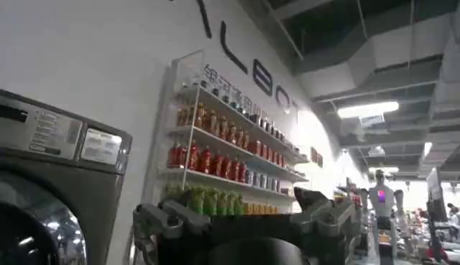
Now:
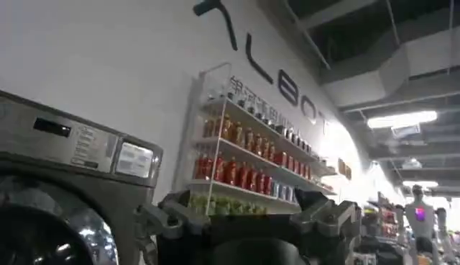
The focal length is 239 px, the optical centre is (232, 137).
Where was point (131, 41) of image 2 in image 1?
[98, 24]
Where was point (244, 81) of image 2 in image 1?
[218, 70]
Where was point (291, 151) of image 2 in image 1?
[265, 140]
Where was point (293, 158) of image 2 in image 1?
[267, 147]
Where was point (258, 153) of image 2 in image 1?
[232, 141]
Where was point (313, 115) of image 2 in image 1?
[287, 105]
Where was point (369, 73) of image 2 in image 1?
[339, 65]
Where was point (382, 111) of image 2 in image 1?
[351, 101]
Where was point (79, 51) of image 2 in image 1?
[37, 32]
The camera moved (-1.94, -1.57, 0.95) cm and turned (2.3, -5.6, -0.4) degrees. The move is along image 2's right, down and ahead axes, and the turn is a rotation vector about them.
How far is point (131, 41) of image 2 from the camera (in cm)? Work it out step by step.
Same point in image 1: (98, 24)
Lens distortion: small
Corrected for the turn = (98, 24) rotated by (-2.3, 5.6, 0.4) degrees = (130, 40)
Parallax in x = 130 − 131 = -1 px, too small to triangulate
Depth by eye ≈ 169.9 cm
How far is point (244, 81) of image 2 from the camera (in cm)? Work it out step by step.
Same point in image 1: (218, 70)
Lens distortion: small
Corrected for the turn = (218, 70) rotated by (-2.3, 5.6, 0.4) degrees = (242, 80)
Parallax in x = 242 − 244 = -2 px, too small to triangulate
Depth by eye ≈ 272.3 cm
